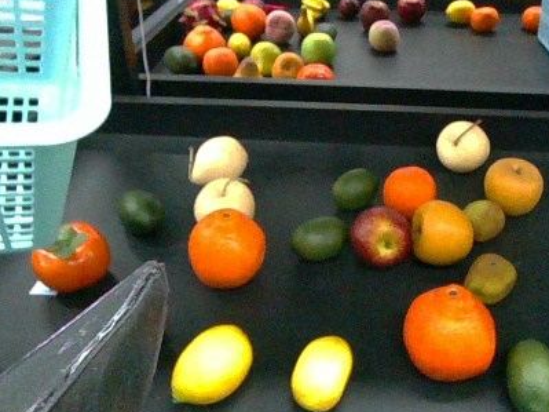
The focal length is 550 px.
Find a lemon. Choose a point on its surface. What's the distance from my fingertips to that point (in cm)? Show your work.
Where the fingertips would meet: at (384, 284), depth: about 10.0 cm
Lemon: at (213, 361), depth: about 54.5 cm
Ahead = object depth - fingertip depth = 54.5 - 10.0 = 44.5 cm
Right of the fingertips: about -13.5 cm
Down from the fingertips: about 17.8 cm
Straight-line distance = sqrt(ahead^2 + right^2 + down^2) = sqrt(44.5^2 + (-13.5)^2 + 17.8^2) = 49.8 cm
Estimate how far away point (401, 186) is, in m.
0.784
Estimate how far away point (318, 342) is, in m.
0.583
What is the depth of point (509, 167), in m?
0.830
